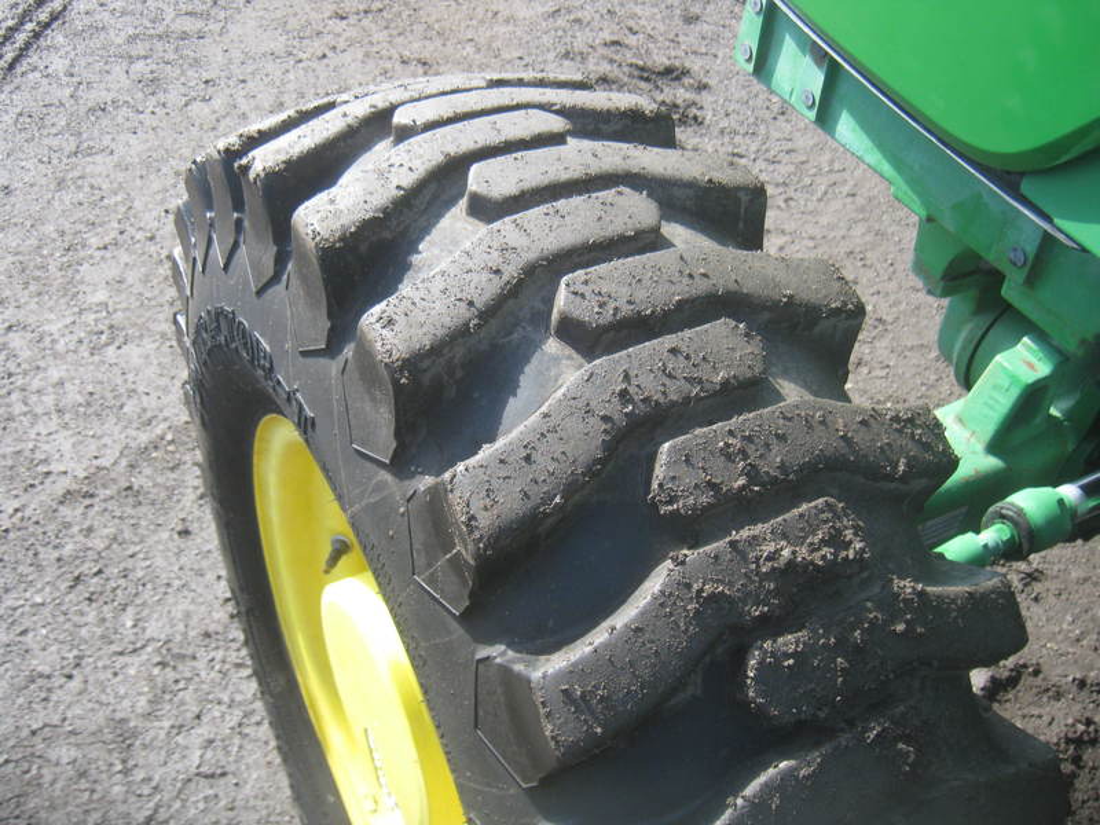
In this image, the depth of the green hydraulic fitting at (982, 545) is roughly 110cm.
Seen from the camera, the deep tread lug at (659, 637) lies at a depth of 87cm.
The surface at (1033, 246) has a depth from the camera of 104cm.
